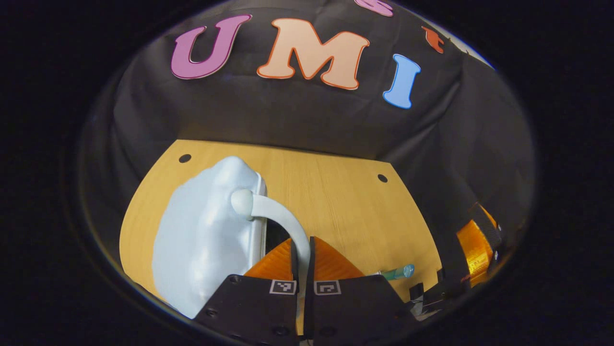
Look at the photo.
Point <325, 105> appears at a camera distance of 48 cm.
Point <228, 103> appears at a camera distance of 42 cm.
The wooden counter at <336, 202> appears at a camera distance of 48 cm.
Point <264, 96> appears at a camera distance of 42 cm.
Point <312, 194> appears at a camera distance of 48 cm.
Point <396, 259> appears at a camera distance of 35 cm.
